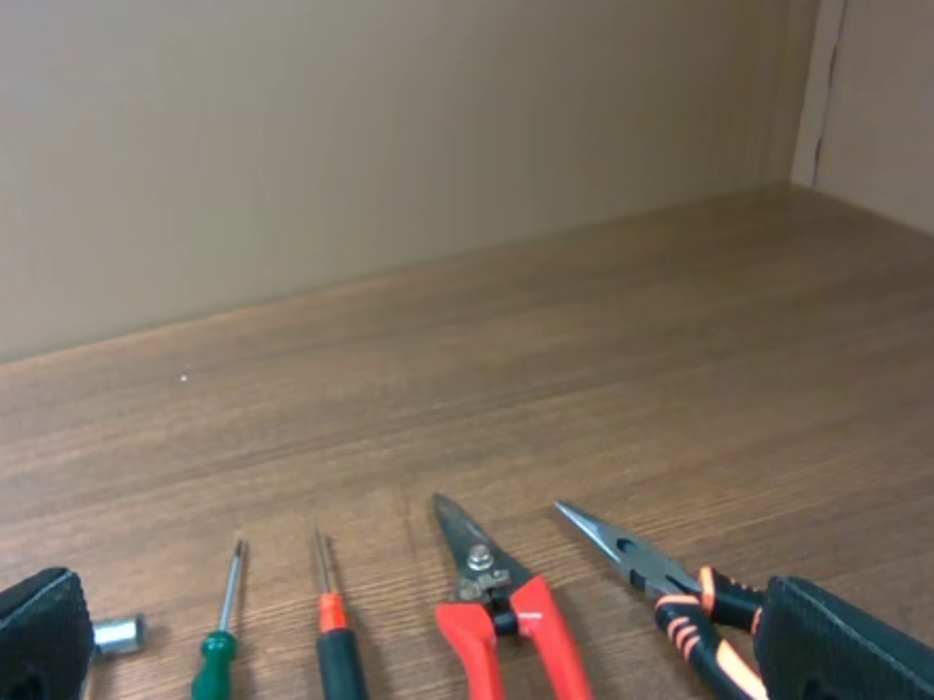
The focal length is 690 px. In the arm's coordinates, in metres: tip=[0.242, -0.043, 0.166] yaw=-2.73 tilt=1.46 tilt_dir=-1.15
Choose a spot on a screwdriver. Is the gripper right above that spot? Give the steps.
Screwdriver: pixel (220, 654)
Going straight down, the gripper lands: below the image
Offset right in the image ≈ -0.111 m
Offset up in the image ≈ 0.121 m
Image right, in the arm's axes = (cos(yaw), sin(yaw)) = (cos(-2.73), sin(-2.73)) = (-0.916, -0.400)
Image up, in the arm's axes = (-sin(yaw), cos(yaw)) = (0.400, -0.916)
Move = offset right · image right + offset up · image up = -0.111 · (-0.916, -0.400) + 0.121 · (0.400, -0.916) = (0.150, -0.066) m
Goal = tip + move = (0.242, -0.043) + (0.150, -0.066) = (0.392, -0.109) m
Distance to move = √(0.150² + (-0.066)²) = 0.164 m
Lined up (within 0.02 m)? 0.164 ≥ 0.02, so no
